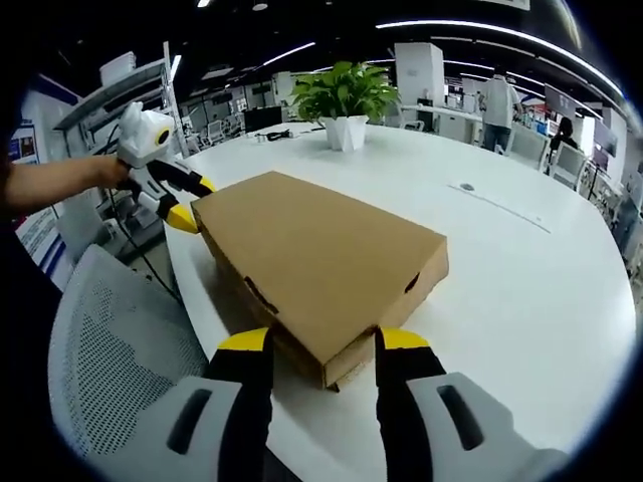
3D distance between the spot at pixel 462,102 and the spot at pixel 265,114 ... 454.4 cm
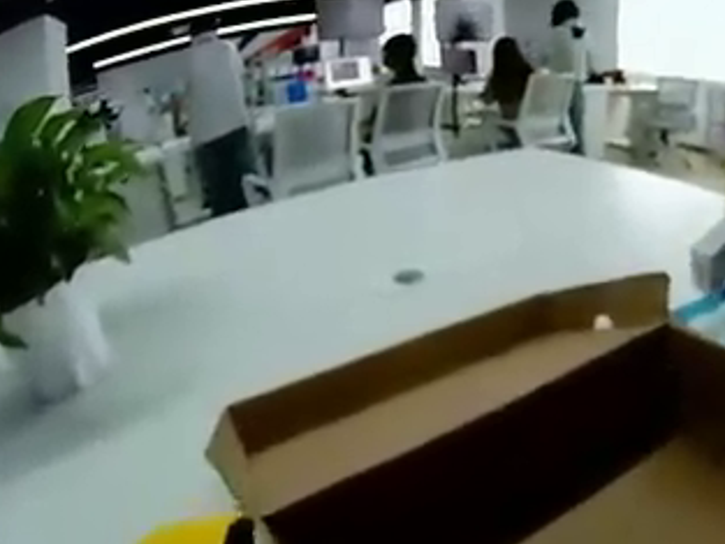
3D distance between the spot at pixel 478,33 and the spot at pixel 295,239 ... 326.7 cm
